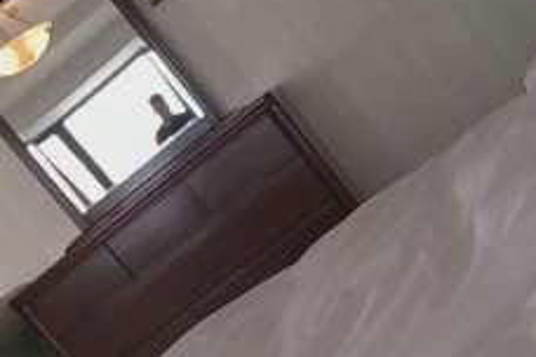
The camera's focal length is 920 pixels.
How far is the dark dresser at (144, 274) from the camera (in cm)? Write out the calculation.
True size ≈ 113.6 cm
Edge pixels: (50, 345), (311, 148)
Size in the image = sqrt((311 - 50)^2 + (345 - 148)^2) = 327 px
Depth = focal length * true size / size in the image = 920 * 113.6 / 327 = 319.6 cm
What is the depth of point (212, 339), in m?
1.39
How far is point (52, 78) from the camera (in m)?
3.44
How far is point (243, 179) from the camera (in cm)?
305.6
